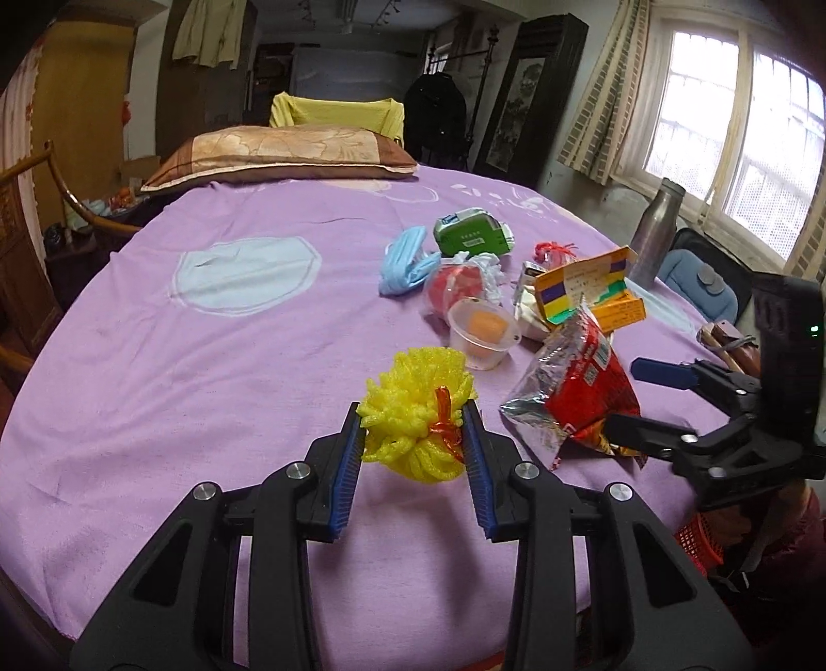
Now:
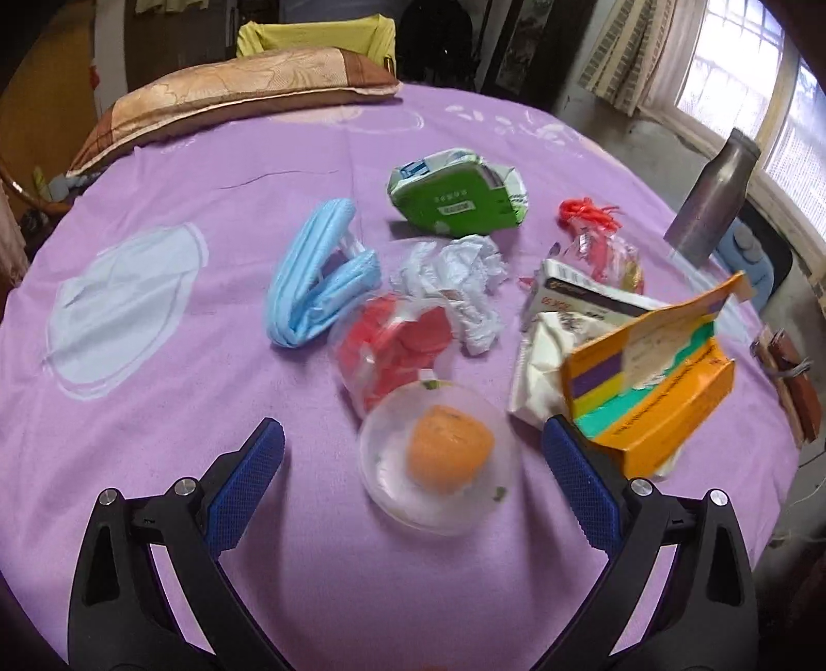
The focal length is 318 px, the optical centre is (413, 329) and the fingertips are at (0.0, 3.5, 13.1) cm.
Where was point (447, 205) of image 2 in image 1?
[468, 240]
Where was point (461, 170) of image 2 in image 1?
[477, 219]
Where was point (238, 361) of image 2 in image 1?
[359, 301]
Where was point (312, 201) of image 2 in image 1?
[381, 236]
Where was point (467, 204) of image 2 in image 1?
[480, 240]
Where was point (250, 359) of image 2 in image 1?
[368, 301]
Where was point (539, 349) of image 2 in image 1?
[524, 298]
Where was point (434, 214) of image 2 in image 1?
[460, 246]
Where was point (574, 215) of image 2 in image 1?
[544, 250]
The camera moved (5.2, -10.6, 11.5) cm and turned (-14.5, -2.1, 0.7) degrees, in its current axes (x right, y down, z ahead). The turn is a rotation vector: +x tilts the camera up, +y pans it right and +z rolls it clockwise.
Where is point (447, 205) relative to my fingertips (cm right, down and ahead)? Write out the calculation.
Match in image 1: (468, 240)
Lens distortion: small
With the camera's turn undone = (468, 240) rotated by (14.5, 2.1, -0.7) degrees = (485, 142)
Shift in y = 142 - 205 = -63 px
Pixels from centre = 142 - 329 = -187 px
Depth = (focal length * move down - pixels from centre * move ahead) / shift = (318 * (-10.6) - (-187) * 11.5) / (-63) = (-3370.8 - (-2150.5)) / (-63) = -1220.3 / (-63) = 19.4 cm
Right of the camera ~ 2.2 cm
Down from the camera ~ -8.0 cm
From the fingertips = (right, down, depth) - fingertips = (2.2, -8.0, 19.4) - (0.0, 3.5, 13.1) = (2.2, -11.5, 6.3) cm
Between the fingers? no
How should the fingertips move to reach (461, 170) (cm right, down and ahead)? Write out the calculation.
Match in image 1: (477, 219)
Lens distortion: noticeable, but triangulation still works here
With the camera's turn undone = (477, 219) rotated by (14.5, 2.1, -0.7) degrees = (497, 115)
Shift in y = 115 - 170 = -55 px
Pixels from centre = 115 - 329 = -214 px
Depth = (focal length * move down - pixels from centre * move ahead) / shift = (318 * (-10.6) - (-214) * 11.5) / (-55) = (-3370.8 - (-2461)) / (-55) = -909.8 / (-55) = 16.5 cm
Right of the camera ~ 2.7 cm
Down from the camera ~ -9.1 cm
From the fingertips = (right, down, depth) - fingertips = (2.7, -9.1, 16.5) - (0.0, 3.5, 13.1) = (2.7, -12.6, 3.4) cm
Between the fingers? no
